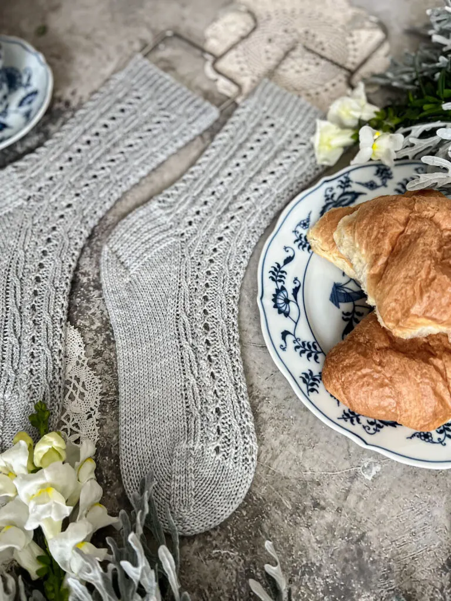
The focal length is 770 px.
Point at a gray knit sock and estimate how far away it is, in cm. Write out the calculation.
Location: (198, 309)
Edges: (162, 519), (259, 85)
Size in the image = sqrt((259 - 162)^2 + (519 - 85)^2) = 445 px
Physical size: about 33.5 cm
Depth = focal length * physical size / size in the image = 770 * 33.5 / 445 = 58.0 cm
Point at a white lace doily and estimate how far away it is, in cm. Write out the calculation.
Location: (80, 392)
Edges: (73, 326), (82, 439)
Size in the image = sqrt((82 - 73)^2 + (439 - 326)^2) = 113 px
Physical size: about 8.2 cm
Depth = focal length * physical size / size in the image = 770 * 8.2 / 113 = 55.9 cm
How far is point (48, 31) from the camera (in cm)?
70.6
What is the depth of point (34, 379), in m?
0.557
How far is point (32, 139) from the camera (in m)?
0.657
